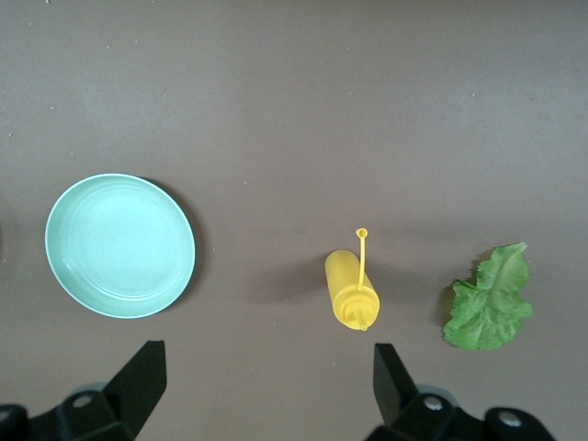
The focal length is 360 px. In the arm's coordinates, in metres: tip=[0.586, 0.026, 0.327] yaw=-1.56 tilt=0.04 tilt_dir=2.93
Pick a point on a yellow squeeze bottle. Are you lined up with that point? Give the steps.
Yellow squeeze bottle: pixel (354, 298)
Where the gripper would land: (288, 227)
Offset right in the image ≈ 0.066 m
Offset up in the image ≈ -0.047 m
Image right, in the arm's axes = (cos(yaw), sin(yaw)) = (cos(-1.56), sin(-1.56)) = (0.011, -1.000)
Image up, in the arm's axes = (-sin(yaw), cos(yaw)) = (1.000, 0.011)
Move = offset right × image right + offset up × image up = 0.066 × (0.011, -1.000) + (-0.047) × (1.000, 0.011) = (-0.046, -0.067) m
New position = tip + move = (0.586, 0.026) + (-0.046, -0.067) = (0.540, -0.041) m
Length of the move = √((-0.046)² + (-0.067)²) = 0.081 m
Lined up (within 0.02 m)? 0.081 ≥ 0.02, so no
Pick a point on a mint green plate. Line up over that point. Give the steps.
Mint green plate: pixel (121, 248)
Where the gripper would land: (288, 227)
Offset right in the image ≈ -0.231 m
Offset up in the image ≈ -0.026 m
Image right, in the arm's axes = (cos(yaw), sin(yaw)) = (cos(-1.56), sin(-1.56)) = (0.011, -1.000)
Image up, in the arm's axes = (-sin(yaw), cos(yaw)) = (1.000, 0.011)
Move = offset right × image right + offset up × image up = -0.231 × (0.011, -1.000) + (-0.026) × (1.000, 0.011) = (-0.029, 0.231) m
New position = tip + move = (0.586, 0.026) + (-0.029, 0.231) = (0.557, 0.257) m
Length of the move = √((-0.029)² + 0.231²) = 0.233 m
Lined up to begin with (within 0.02 m)? 0.233 ≥ 0.02, so no
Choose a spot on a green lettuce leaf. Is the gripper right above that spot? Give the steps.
Green lettuce leaf: pixel (489, 310)
Where the gripper would land: (288, 227)
Offset right in the image ≈ 0.284 m
Offset up in the image ≈ -0.123 m
Image right, in the arm's axes = (cos(yaw), sin(yaw)) = (cos(-1.56), sin(-1.56)) = (0.011, -1.000)
Image up, in the arm's axes = (-sin(yaw), cos(yaw)) = (1.000, 0.011)
Move = offset right × image right + offset up × image up = 0.284 × (0.011, -1.000) + (-0.123) × (1.000, 0.011) = (-0.120, -0.285) m
New position = tip + move = (0.586, 0.026) + (-0.120, -0.285) = (0.466, -0.259) m
Length of the move = √((-0.120)² + (-0.285)²) = 0.309 m
Lined up (within 0.02 m)? 0.309 ≥ 0.02, so no
